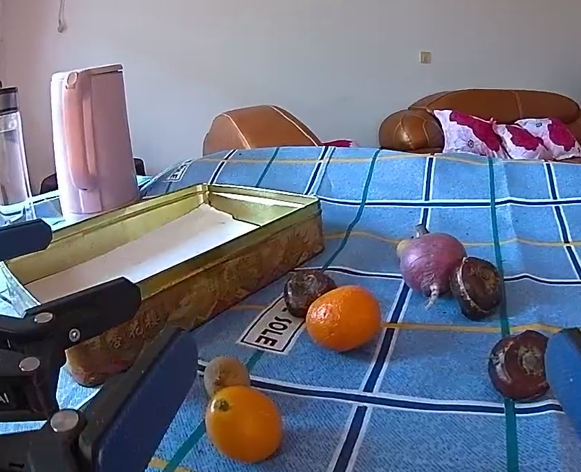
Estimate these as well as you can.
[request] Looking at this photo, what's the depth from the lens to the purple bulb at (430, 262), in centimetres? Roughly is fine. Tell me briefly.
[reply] 29 centimetres.
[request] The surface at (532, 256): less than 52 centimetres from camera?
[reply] yes
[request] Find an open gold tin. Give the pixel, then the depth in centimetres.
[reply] (238, 268), 34 centimetres
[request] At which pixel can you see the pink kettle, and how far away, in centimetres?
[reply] (92, 141), 56 centimetres
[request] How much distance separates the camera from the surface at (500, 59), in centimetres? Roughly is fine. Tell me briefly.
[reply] Depth: 290 centimetres.
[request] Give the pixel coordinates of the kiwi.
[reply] (227, 372)
